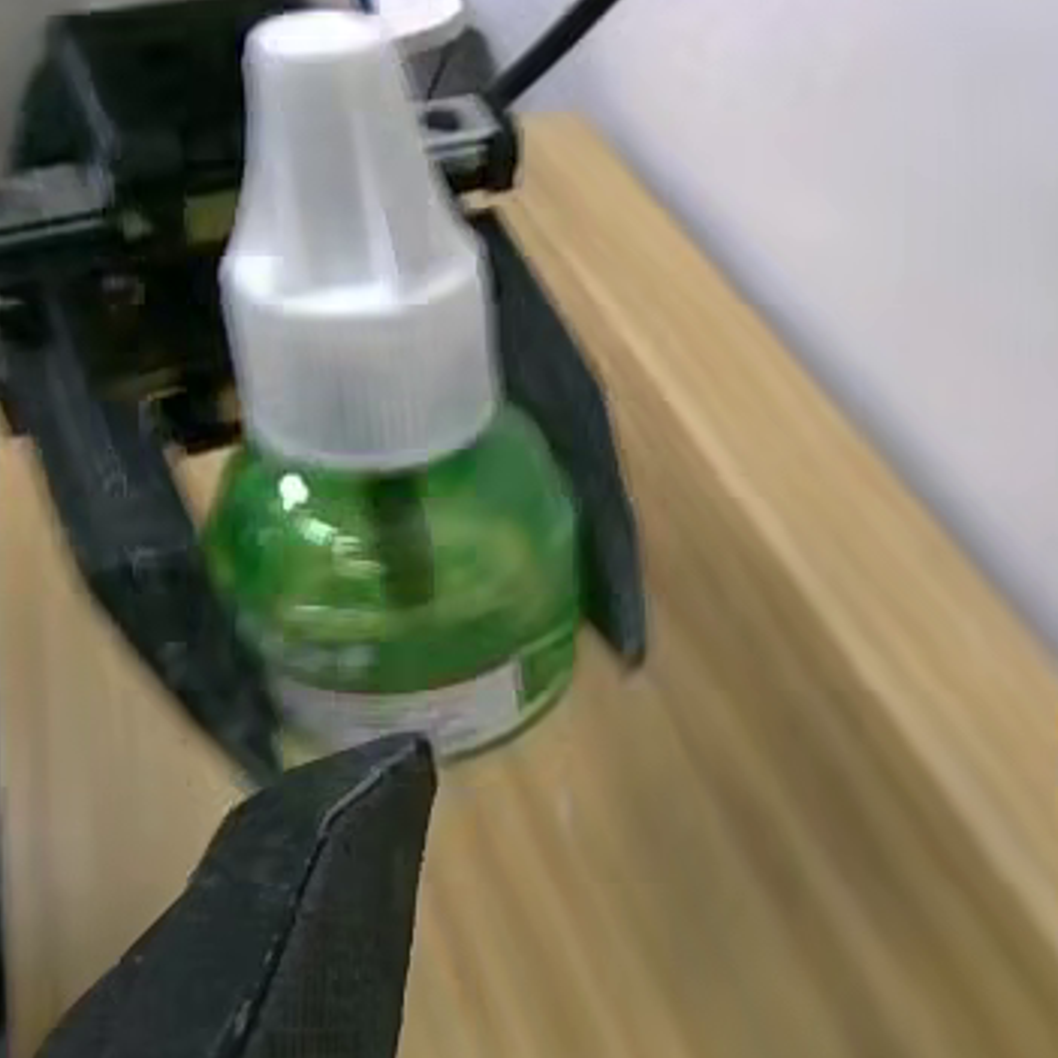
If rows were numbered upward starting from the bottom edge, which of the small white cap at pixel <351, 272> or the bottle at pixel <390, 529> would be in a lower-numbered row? The bottle.
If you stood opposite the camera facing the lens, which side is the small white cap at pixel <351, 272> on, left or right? Right.
